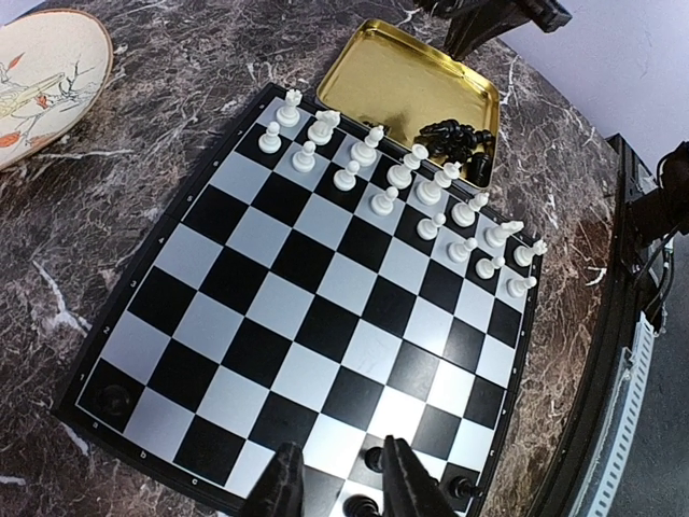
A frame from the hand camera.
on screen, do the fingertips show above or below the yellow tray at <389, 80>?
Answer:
below
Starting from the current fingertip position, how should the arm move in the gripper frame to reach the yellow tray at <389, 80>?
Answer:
right: 4.9 cm / up: 11.4 cm / forward: 31.9 cm
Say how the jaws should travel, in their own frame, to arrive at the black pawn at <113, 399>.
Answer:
left: 12.5 cm / down: 5.2 cm / forward: 6.0 cm
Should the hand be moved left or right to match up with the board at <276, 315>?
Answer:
left
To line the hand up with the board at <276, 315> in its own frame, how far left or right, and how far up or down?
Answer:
left: 3.8 cm / down: 2.9 cm
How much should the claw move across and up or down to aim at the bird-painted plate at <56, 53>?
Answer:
left: 25.6 cm / up: 16.4 cm
